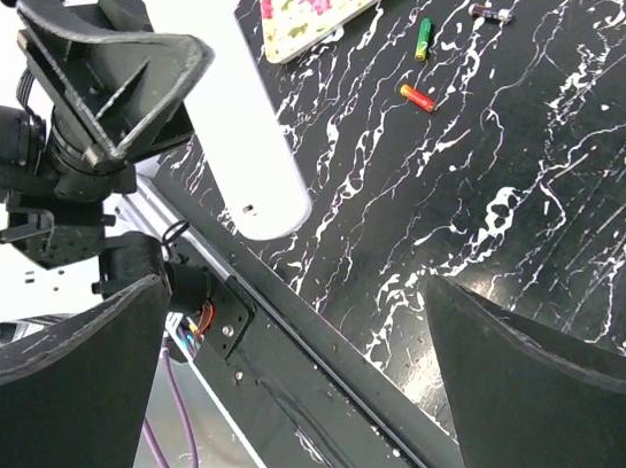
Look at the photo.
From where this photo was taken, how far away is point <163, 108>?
0.220 m or so.
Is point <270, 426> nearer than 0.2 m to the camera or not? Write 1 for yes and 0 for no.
0
